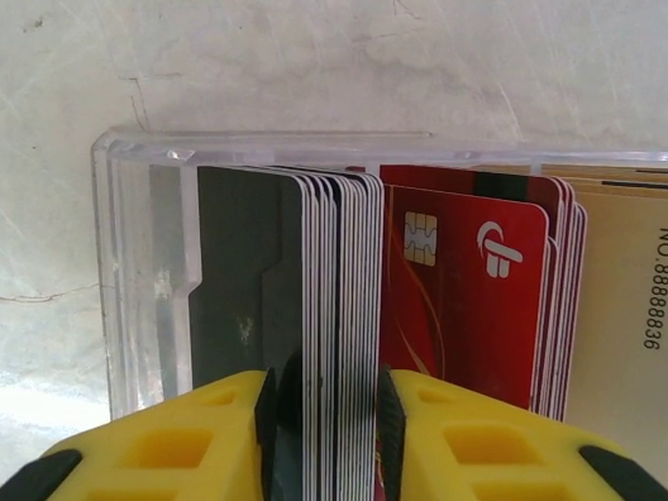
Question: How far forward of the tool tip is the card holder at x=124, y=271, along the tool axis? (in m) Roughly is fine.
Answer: 0.04

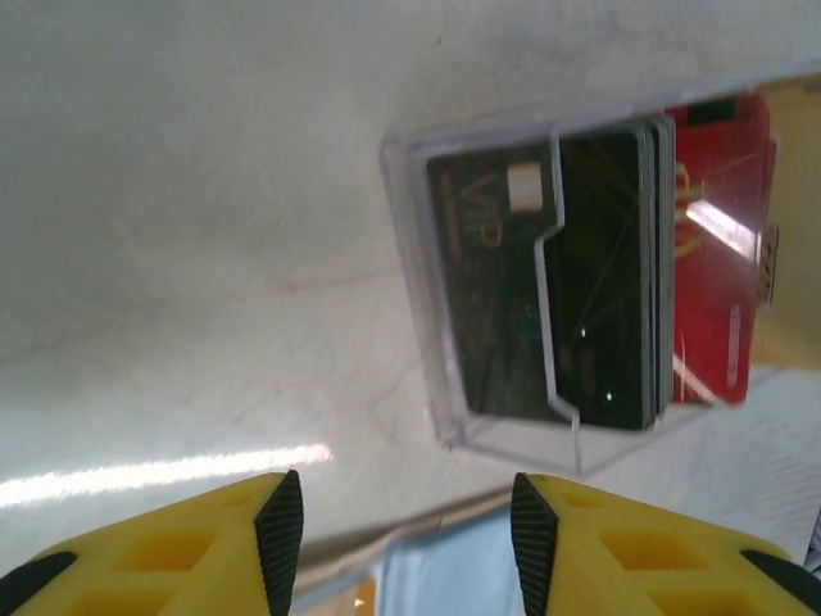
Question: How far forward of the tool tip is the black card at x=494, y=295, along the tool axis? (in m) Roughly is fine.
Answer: 0.06

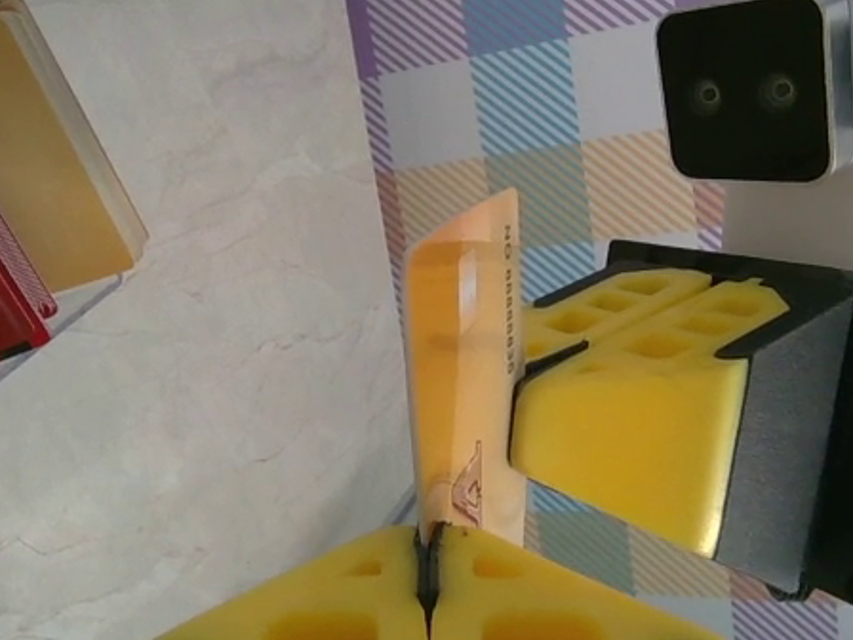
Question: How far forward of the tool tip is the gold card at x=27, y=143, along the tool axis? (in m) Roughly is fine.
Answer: 0.16

